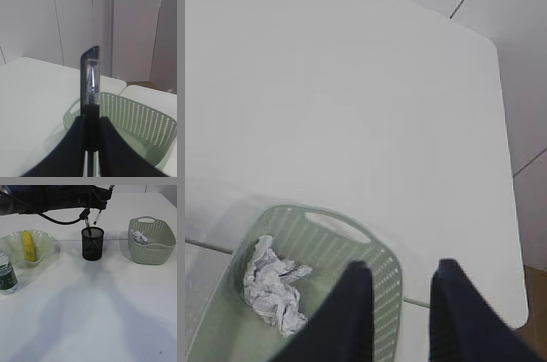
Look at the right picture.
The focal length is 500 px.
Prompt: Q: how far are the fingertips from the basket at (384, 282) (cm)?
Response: Roughly 37.6 cm.

